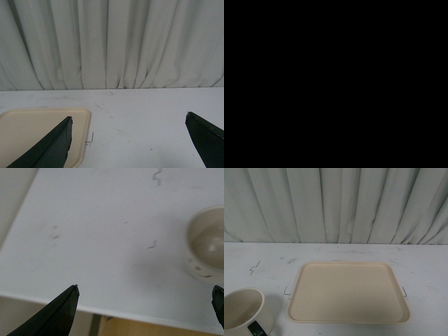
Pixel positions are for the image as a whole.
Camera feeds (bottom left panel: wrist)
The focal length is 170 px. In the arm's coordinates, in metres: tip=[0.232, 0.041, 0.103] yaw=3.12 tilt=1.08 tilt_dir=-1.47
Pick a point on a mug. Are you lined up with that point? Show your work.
Mug: at (222, 244)
Where the gripper would land if lowered straight down: (157, 322)
Error right in the image ≈ 0.114 m
Error up in the image ≈ 0.108 m
Image right, in the arm's axes = (cos(yaw), sin(yaw)) = (cos(3.12), sin(3.12)) = (-1.000, 0.022)
Image up, in the arm's axes = (-sin(yaw), cos(yaw)) = (-0.022, -1.000)
Move = error right × image right + error up × image up = 0.114 × (-1.000, 0.022) + 0.108 × (-0.022, -1.000) = (-0.116, -0.105) m
New position = tip + move = (0.232, 0.041) + (-0.116, -0.105) = (0.116, -0.064) m
Length of the move = √((-0.116)² + (-0.105)²) = 0.156 m
Lined up (within 0.02 m)? 0.156 ≥ 0.02, so no
